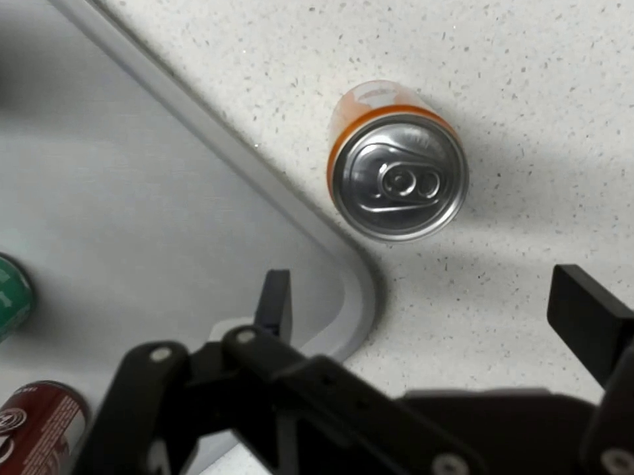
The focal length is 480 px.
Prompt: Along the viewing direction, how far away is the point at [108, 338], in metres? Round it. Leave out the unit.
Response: 0.34

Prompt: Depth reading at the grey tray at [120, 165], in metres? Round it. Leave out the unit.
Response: 0.29

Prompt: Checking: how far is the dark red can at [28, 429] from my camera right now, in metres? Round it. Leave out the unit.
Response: 0.32

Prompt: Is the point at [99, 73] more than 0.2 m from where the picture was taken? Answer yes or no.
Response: Yes

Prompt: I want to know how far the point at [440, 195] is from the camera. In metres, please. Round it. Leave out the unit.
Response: 0.18

